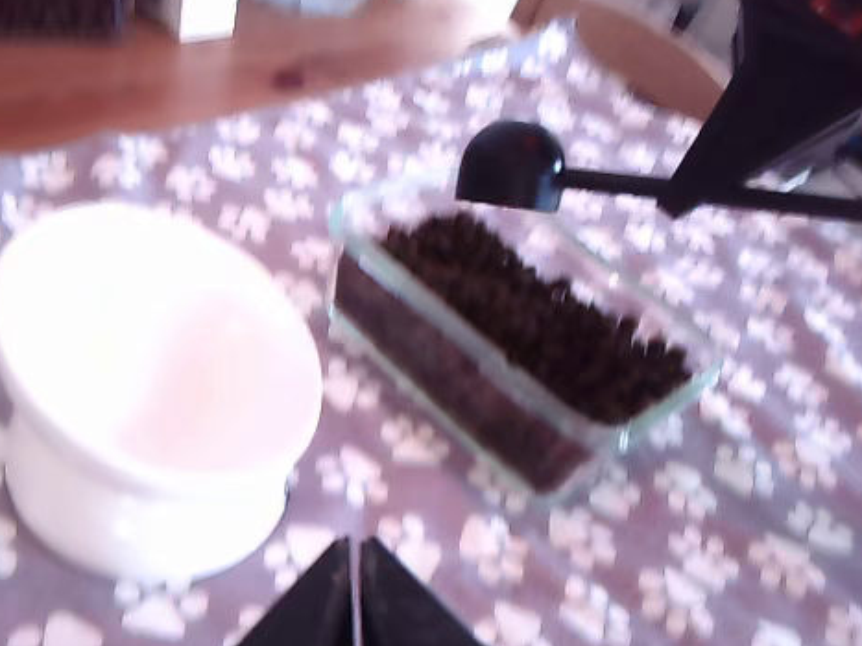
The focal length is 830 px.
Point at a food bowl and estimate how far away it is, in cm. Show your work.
Position in the image: (159, 368)
Endpoints: (139, 210), (181, 580)
Size in the image = √((181 - 139)² + (580 - 210)²) = 372 px
True size ≈ 15.0 cm
Distance from the camera = focal length · true size / size in the image = 830 · 15.0 / 372 = 33.5 cm
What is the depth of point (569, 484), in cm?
37.8
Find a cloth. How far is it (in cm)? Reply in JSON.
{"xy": [717, 584], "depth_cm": 37.9}
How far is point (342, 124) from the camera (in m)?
0.609
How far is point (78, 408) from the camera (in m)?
0.285
